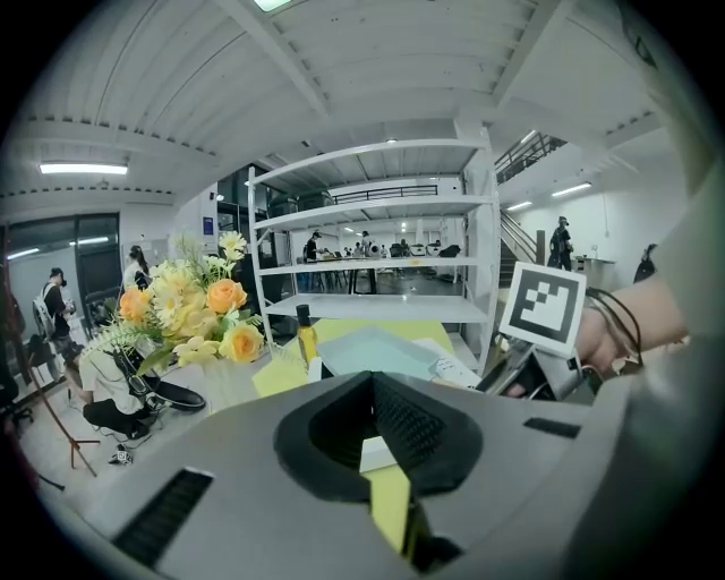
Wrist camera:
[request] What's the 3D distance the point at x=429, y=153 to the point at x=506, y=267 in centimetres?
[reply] 418 cm
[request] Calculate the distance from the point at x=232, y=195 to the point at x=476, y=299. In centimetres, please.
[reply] 656 cm
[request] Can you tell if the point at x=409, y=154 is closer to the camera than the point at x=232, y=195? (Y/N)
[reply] Y
